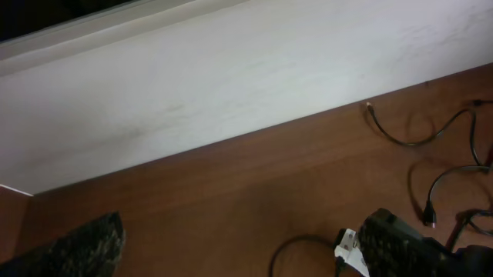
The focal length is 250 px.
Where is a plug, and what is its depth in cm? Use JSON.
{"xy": [428, 212], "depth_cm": 51.6}
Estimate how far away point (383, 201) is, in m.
0.546
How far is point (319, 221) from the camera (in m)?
0.549
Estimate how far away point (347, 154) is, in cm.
62.1
